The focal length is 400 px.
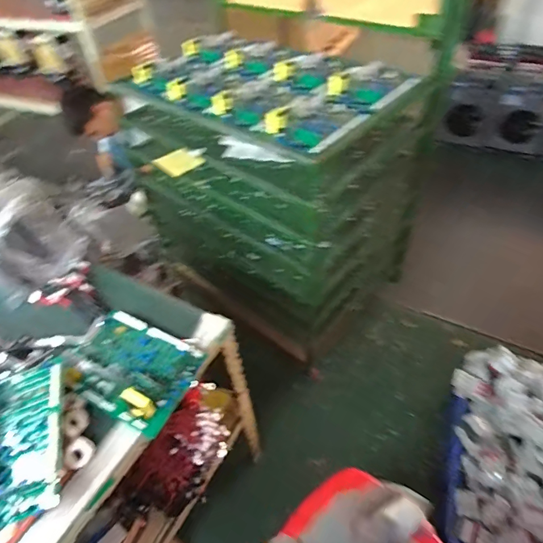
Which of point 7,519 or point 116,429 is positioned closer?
point 7,519

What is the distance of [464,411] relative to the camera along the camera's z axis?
48.30 inches

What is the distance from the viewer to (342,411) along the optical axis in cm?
144.6

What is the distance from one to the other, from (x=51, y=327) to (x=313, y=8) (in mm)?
1157

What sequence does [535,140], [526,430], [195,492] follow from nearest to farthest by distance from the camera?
[195,492] → [526,430] → [535,140]

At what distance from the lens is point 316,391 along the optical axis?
145.7 cm

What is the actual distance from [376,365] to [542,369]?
19.51 inches

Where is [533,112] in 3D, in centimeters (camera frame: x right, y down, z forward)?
(146.1, -88.9, 231.1)

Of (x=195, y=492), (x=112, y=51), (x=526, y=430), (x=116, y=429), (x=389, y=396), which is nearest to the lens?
(x=116, y=429)

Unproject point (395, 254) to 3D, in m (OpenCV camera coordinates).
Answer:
(0.483, -0.068, 1.597)

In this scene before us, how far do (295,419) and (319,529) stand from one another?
1.147 metres

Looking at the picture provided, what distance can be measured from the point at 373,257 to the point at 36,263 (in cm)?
118.4

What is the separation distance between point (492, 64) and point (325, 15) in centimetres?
163.1

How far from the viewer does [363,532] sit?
354mm

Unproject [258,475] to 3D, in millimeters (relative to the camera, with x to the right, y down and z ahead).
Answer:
(-47, 728, 1449)

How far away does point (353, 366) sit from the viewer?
1.474 metres

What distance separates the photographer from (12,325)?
0.867 m

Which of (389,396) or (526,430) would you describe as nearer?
(526,430)

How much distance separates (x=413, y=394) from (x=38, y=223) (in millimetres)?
1252

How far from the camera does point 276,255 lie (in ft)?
4.321

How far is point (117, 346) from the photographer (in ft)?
2.540

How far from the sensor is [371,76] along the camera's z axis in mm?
1154

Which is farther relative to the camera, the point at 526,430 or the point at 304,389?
the point at 304,389
